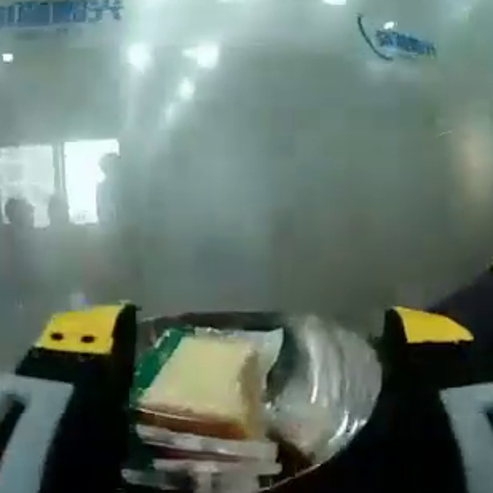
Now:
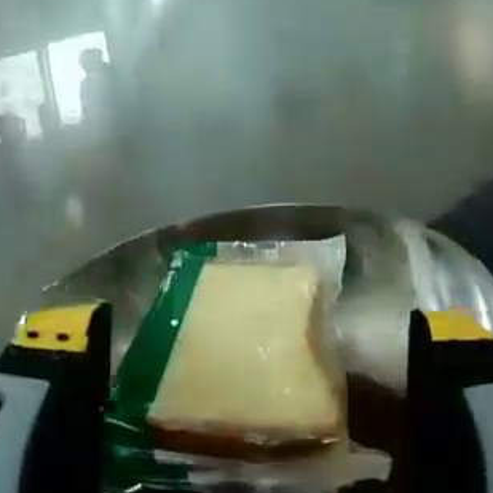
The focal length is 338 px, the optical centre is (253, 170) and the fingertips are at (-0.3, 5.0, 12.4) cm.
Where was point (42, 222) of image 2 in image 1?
[41, 302]
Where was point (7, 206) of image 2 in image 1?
[10, 282]
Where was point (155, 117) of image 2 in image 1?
[162, 221]
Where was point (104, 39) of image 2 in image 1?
[118, 145]
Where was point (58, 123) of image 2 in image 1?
[66, 217]
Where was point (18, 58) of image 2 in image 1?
[34, 148]
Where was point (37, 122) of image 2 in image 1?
[46, 212]
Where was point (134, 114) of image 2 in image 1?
[142, 215]
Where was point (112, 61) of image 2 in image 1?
[124, 164]
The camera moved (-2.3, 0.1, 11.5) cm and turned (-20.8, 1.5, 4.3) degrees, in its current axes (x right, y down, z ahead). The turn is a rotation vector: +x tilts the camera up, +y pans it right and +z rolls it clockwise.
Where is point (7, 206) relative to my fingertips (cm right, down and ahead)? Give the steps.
In image 1: (10, 282)
Lens distortion: too large to triangulate
Estimated depth ≈ 22.6 cm
Right of the camera ≈ -20.6 cm
Down from the camera ≈ 3.0 cm
Offset = (right, down, depth) − fingertips = (-20.6, 3.0, 22.6) − (-0.3, 5.0, 12.4) = (-20.3, -2.0, 10.2) cm
Would the fingertips close on that exact spot? no
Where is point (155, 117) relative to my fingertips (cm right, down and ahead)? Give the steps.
In image 1: (162, 221)
Lens distortion: too large to triangulate
Estimated depth ≈ 26.8 cm
Right of the camera ≈ -8.1 cm
Down from the camera ≈ -4.4 cm
Offset = (right, down, depth) − fingertips = (-8.1, -4.4, 26.8) − (-0.3, 5.0, 12.4) = (-7.8, -9.4, 14.4) cm
Would the fingertips close on that exact spot? no
